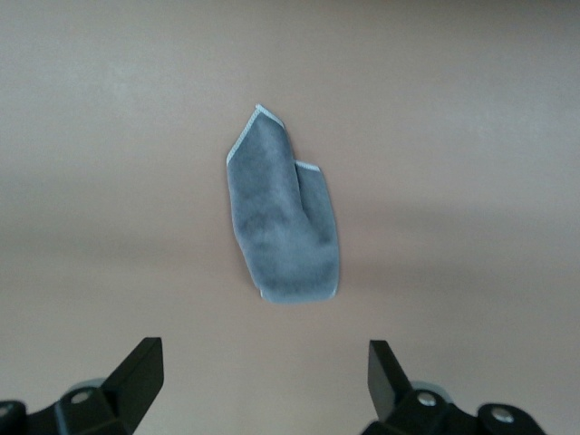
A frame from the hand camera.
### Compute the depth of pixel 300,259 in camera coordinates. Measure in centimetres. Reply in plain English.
Pixel 300,259 has a depth from the camera of 49.5 centimetres.

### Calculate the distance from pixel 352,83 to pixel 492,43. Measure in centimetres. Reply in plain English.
Taking depth into account, pixel 352,83 and pixel 492,43 are 18.4 centimetres apart.

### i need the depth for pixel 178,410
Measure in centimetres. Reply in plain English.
Seen from the camera, pixel 178,410 lies at a depth of 55.9 centimetres.

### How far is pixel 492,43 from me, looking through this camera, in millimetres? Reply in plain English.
From where the picture was taken, pixel 492,43 is about 444 millimetres away.

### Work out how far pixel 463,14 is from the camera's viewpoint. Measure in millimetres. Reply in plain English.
Pixel 463,14 has a depth from the camera of 437 millimetres.

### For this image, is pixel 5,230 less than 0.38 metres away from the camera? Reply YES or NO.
NO

